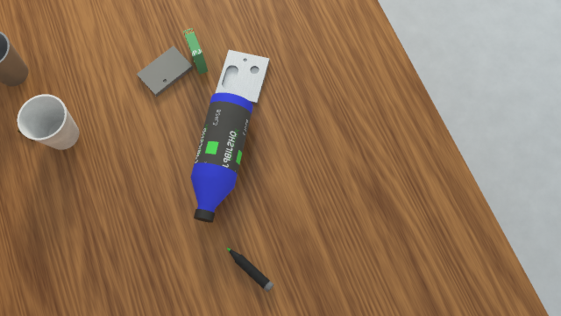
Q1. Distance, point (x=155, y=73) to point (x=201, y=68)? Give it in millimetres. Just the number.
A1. 80

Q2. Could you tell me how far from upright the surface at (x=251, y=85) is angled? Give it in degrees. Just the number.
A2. 90

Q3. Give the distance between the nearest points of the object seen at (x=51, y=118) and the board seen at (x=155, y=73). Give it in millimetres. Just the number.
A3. 128

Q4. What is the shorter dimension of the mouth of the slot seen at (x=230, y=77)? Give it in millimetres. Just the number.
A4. 22

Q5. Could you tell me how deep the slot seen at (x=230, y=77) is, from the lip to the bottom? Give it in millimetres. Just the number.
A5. 7

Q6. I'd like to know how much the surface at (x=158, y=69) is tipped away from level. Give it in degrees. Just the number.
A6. 0

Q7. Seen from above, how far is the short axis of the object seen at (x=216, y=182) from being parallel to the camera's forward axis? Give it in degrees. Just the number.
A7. 79

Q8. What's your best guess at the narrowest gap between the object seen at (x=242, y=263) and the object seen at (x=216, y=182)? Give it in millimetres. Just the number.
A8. 46

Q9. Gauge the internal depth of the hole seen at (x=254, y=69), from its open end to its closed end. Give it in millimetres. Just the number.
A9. 6

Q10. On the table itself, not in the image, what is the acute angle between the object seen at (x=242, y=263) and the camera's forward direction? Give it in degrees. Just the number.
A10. 45

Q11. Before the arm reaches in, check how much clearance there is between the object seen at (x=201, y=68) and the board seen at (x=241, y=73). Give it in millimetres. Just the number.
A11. 25

